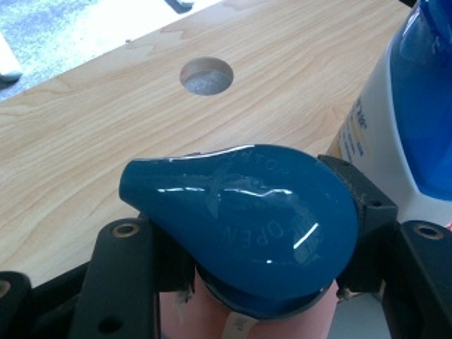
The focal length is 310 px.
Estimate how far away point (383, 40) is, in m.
0.320
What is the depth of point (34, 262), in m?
0.200
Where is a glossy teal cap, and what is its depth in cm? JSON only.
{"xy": [252, 204], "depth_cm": 7.0}
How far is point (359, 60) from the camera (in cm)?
30.3
